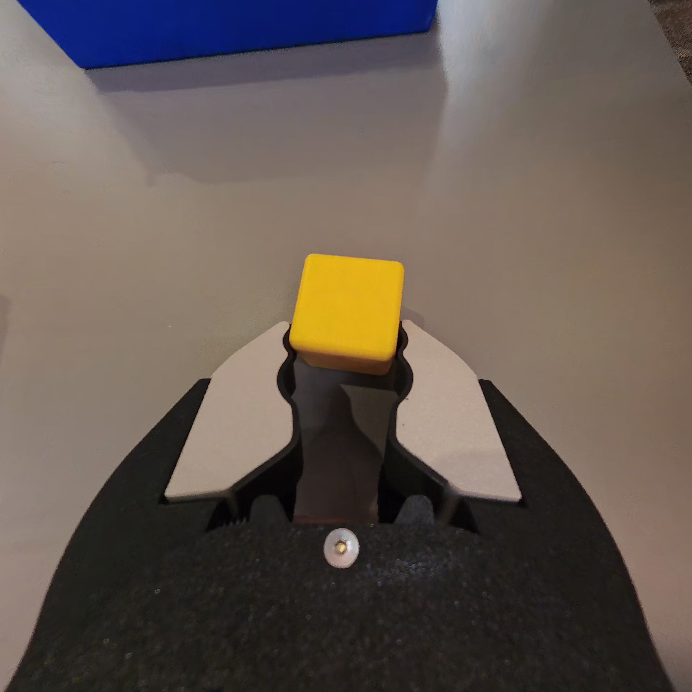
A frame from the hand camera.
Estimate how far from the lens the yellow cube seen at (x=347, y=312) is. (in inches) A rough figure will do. 4
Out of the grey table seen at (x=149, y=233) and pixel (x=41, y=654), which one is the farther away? grey table seen at (x=149, y=233)
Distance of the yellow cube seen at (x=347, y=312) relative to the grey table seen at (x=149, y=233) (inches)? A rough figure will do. 6
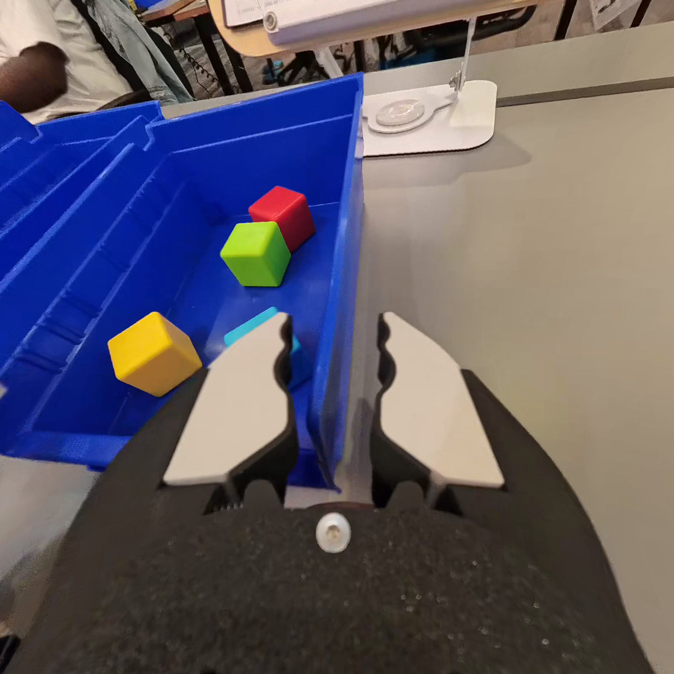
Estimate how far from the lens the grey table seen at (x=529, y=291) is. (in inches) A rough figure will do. 8
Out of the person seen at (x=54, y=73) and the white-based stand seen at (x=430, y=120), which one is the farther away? person
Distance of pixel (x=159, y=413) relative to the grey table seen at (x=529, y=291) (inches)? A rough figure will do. 9
